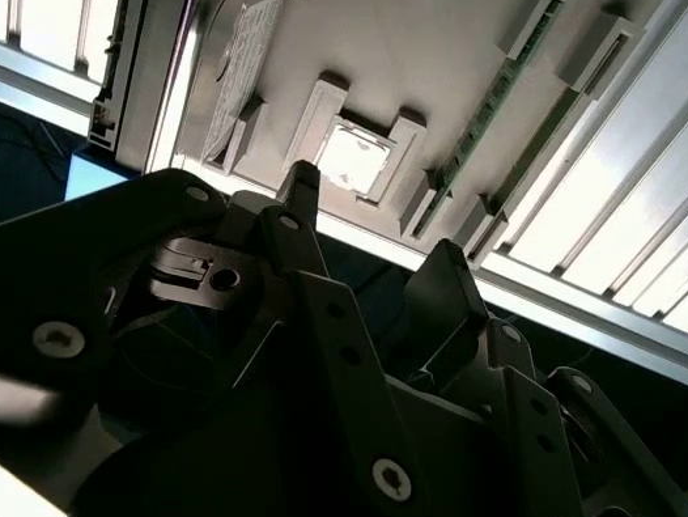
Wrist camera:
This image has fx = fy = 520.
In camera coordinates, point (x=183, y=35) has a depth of 13.5 centimetres.
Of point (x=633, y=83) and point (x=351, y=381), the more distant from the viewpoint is point (x=633, y=83).
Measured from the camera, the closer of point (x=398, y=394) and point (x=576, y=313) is point (x=398, y=394).
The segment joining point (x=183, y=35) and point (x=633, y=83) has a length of 24.4 centimetres.
